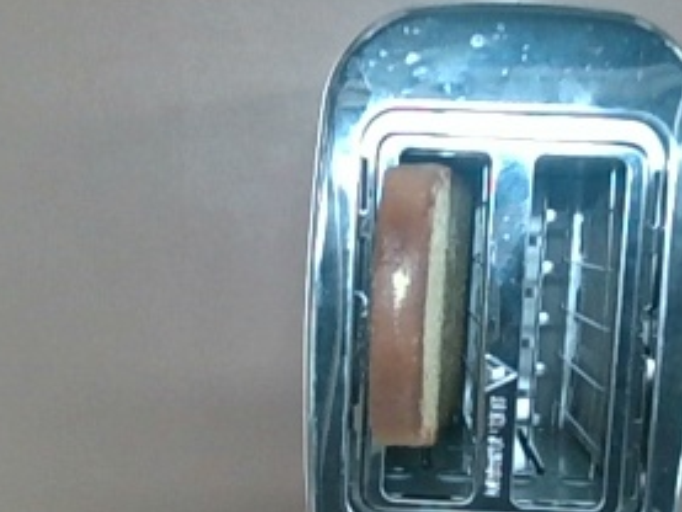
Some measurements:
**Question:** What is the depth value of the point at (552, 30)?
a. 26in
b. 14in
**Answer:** b

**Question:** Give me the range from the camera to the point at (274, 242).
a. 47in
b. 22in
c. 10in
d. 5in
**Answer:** b

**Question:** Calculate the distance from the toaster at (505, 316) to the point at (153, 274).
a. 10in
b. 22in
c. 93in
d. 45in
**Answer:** a

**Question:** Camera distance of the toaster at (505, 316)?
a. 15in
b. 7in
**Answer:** a

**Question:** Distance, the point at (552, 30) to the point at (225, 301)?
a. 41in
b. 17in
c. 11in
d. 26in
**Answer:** c

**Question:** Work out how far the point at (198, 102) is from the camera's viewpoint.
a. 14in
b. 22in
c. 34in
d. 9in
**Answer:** b

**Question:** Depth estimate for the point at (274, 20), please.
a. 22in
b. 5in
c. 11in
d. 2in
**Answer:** a

